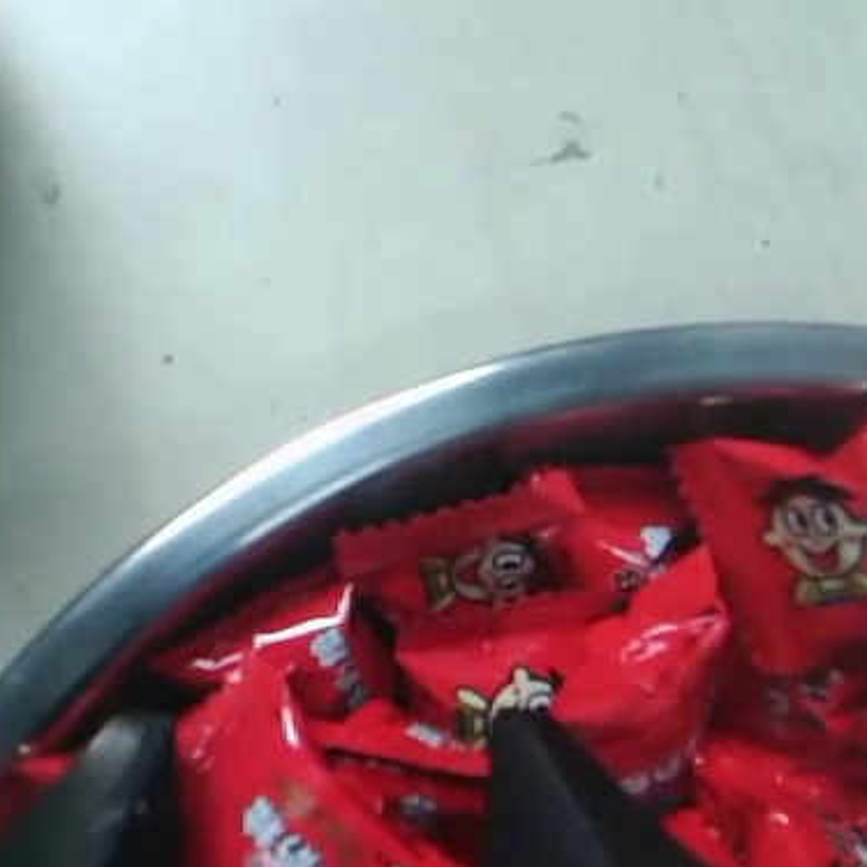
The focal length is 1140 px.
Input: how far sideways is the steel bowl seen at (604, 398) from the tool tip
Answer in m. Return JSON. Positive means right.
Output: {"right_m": 0.032}
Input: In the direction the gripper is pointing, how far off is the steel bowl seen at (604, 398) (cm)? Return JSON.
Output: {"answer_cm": 2.9}
